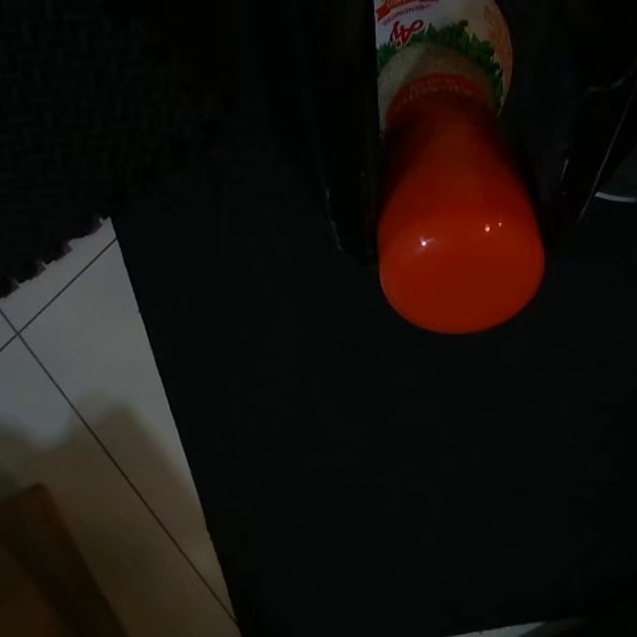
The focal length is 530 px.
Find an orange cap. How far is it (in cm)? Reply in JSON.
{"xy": [458, 235], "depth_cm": 7.0}
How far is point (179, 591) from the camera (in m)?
0.790
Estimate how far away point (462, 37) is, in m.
0.105
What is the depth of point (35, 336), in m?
0.755
